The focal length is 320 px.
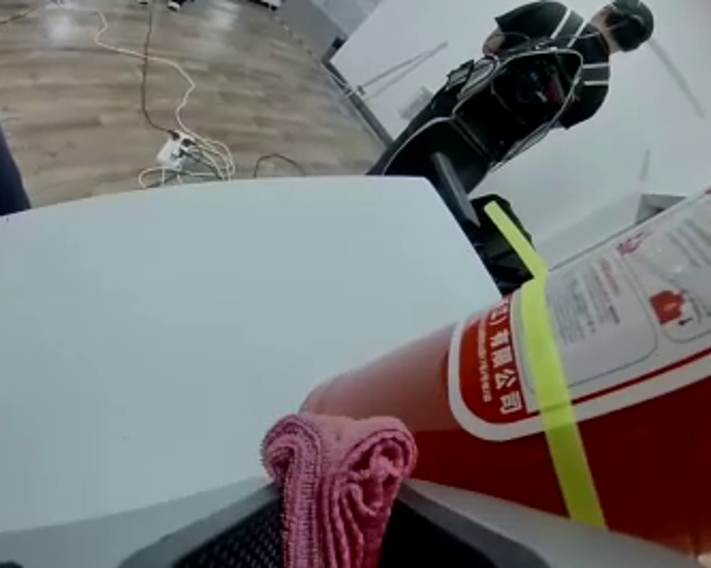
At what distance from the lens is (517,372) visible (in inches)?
3.76

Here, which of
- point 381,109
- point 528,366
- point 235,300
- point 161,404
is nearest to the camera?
point 528,366

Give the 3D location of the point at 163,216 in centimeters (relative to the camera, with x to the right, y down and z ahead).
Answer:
(-12.5, -4.7, 19.3)

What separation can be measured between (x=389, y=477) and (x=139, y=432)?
0.122 metres

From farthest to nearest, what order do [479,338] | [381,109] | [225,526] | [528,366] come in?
[381,109]
[479,338]
[528,366]
[225,526]

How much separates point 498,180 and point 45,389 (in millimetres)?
2719

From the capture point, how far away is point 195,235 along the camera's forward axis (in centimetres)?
20.3

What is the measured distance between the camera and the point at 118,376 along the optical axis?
132 millimetres

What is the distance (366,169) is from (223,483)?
2.375 m

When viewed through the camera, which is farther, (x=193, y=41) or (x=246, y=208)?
(x=193, y=41)

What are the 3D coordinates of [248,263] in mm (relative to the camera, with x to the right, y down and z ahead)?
(-76, -15, 224)

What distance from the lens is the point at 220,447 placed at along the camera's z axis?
0.149 meters

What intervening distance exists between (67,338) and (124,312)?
33mm

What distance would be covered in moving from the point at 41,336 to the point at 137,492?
0.287ft

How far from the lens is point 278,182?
0.293m

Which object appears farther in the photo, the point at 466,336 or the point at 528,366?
the point at 466,336

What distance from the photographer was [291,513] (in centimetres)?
7.9

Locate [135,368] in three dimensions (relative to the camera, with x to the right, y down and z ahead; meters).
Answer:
(-0.111, 0.041, 0.140)

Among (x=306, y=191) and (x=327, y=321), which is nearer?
(x=327, y=321)

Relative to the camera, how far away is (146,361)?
145 mm

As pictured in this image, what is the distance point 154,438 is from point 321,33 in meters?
3.732

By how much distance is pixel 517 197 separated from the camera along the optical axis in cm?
231.7

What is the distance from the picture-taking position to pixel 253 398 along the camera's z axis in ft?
0.578
